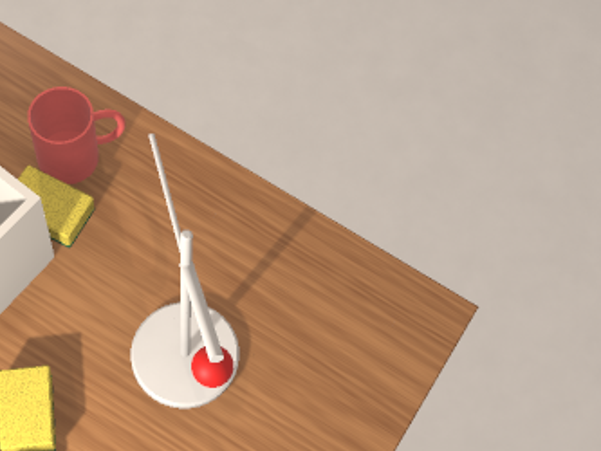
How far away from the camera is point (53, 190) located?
4.877ft

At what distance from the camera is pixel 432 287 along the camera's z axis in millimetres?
1518

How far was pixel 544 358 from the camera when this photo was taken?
2.38m

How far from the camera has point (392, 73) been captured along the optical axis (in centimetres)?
259.3

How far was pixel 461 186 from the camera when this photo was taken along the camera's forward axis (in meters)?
2.50

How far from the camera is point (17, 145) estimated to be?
154.5 cm

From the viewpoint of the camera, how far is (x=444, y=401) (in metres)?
2.33

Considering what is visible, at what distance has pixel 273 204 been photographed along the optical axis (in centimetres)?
154.3
